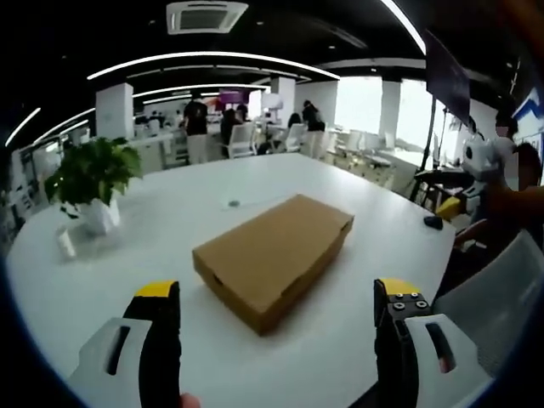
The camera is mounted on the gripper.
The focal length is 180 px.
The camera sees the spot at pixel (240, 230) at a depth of 0.315 m.
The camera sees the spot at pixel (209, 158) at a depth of 2.803 m.
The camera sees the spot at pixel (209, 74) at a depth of 4.863 m.
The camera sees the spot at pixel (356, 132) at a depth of 3.575 m.
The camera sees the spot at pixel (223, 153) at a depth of 2.858 m.
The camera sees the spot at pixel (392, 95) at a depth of 3.513 m.
